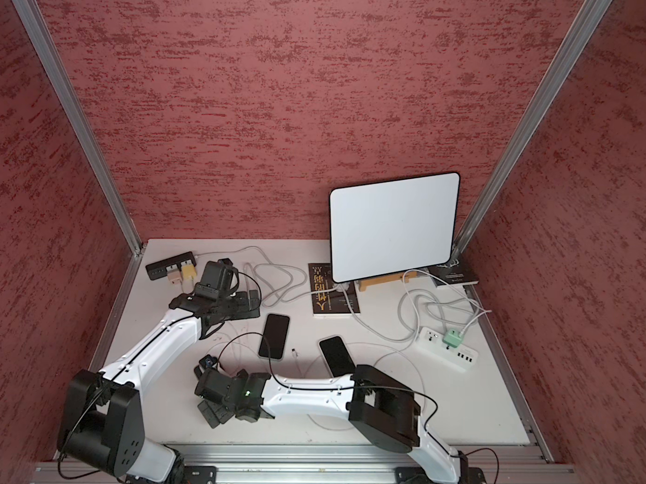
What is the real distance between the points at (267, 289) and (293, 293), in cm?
8.8
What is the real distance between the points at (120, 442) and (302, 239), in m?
0.935
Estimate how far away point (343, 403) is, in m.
0.514
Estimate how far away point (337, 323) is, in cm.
102.8
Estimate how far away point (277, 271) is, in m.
1.161
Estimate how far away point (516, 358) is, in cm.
96.8
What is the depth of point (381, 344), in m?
0.986
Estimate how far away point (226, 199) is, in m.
1.118
